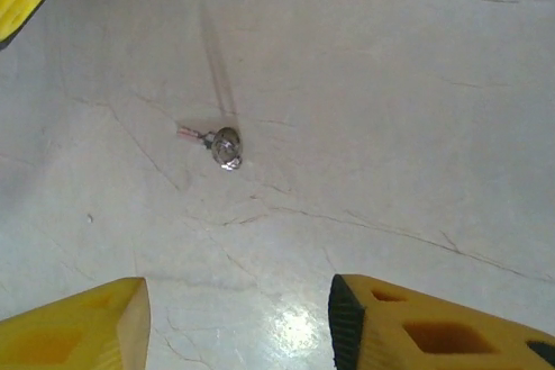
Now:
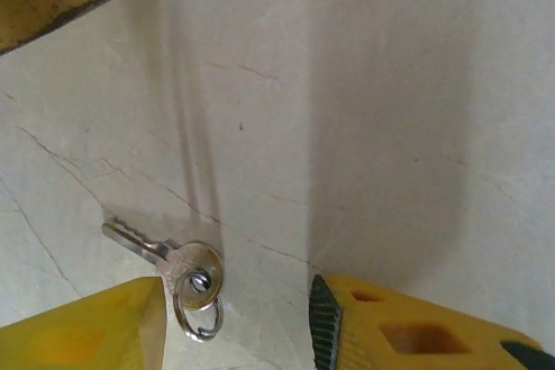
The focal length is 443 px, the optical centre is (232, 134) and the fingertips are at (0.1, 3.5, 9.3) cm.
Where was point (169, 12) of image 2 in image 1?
[200, 8]
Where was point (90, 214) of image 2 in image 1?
[170, 128]
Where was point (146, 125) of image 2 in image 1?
[194, 72]
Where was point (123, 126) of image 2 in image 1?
[182, 76]
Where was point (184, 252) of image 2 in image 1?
[219, 132]
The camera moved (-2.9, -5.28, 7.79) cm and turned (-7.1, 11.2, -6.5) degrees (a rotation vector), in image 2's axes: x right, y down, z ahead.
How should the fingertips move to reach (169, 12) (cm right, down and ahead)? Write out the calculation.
Match in image 1: (200, 8)
Lens distortion: small
Corrected for the turn = (200, 8) rotated by (7.1, -11.2, 6.5) degrees = (126, -67)
Disparity in y = -67 - 12 = -79 px
Pixels from centre = -67 - 134 = -201 px
Depth = (focal length * move down - pixels from centre * move ahead) / disparity = (443 * (-5.28) - (-201) * 7.79) / (-79) = (-2339.04 - (-1565.79)) / (-79) = -773.25 / (-79) = 9.8 cm
Right of the camera = (x - centre x) * depth / focal length = (169 - 232) * 9.8 / 443 = -1.4 cm
Down from the camera = (y - centre y) * depth / focal length = (12 - 134) * 9.8 / 443 = -2.7 cm
Offset = (right, down, depth) - fingertips = (-1.4, -2.7, 9.8) - (0.1, 3.5, 9.3) = (-1.5, -6.2, 0.5) cm
Between the fingers? no
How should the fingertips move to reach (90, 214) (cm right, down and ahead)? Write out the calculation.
Match in image 1: (170, 128)
Lens distortion: small
Corrected for the turn = (170, 128) rotated by (7.1, -11.2, 6.5) degrees = (81, 58)
Disparity in y = 58 - 214 = -156 px
Pixels from centre = 58 - 134 = -76 px
Depth = (focal length * move down - pixels from centre * move ahead) / disparity = (443 * (-5.28) - (-76) * 7.79) / (-156) = (-2339.04 - (-592.04)) / (-156) = -1747 / (-156) = 11.2 cm
Right of the camera = (x - centre x) * depth / focal length = (90 - 232) * 11.2 / 443 = -3.6 cm
Down from the camera = (y - centre y) * depth / focal length = (214 - 134) * 11.2 / 443 = 2.0 cm
Offset = (right, down, depth) - fingertips = (-3.6, 2.0, 11.2) - (0.1, 3.5, 9.3) = (-3.7, -1.5, 1.9) cm
Between the fingers? no
